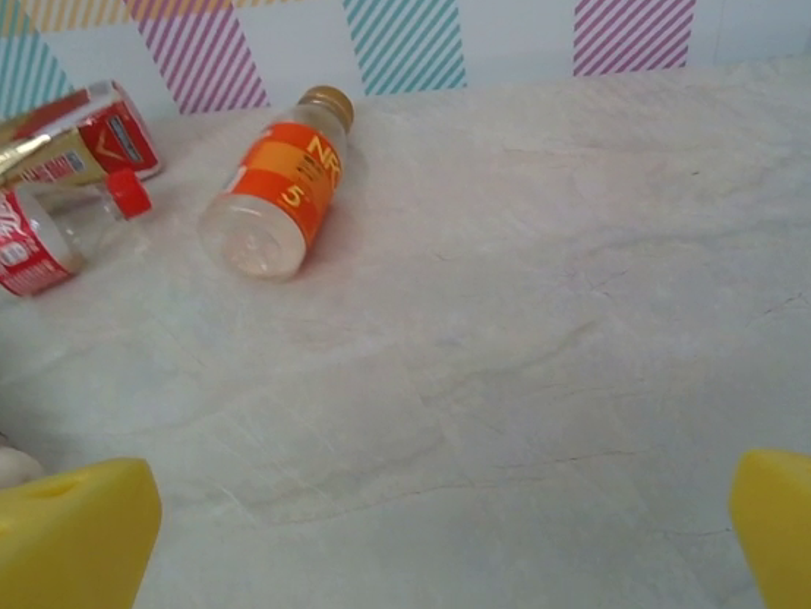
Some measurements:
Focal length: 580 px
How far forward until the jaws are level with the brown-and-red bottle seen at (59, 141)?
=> Approx. 316 millimetres
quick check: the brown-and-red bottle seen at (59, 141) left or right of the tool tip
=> Left
